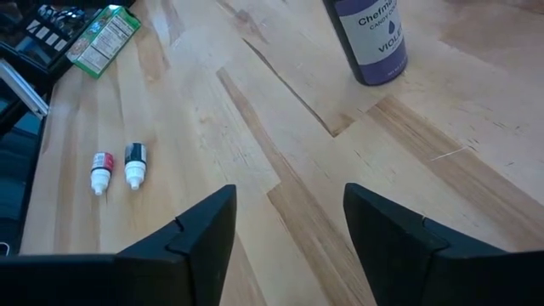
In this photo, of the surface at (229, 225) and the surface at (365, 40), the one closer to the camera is the surface at (229, 225).
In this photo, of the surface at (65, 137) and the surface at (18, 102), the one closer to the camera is the surface at (65, 137).
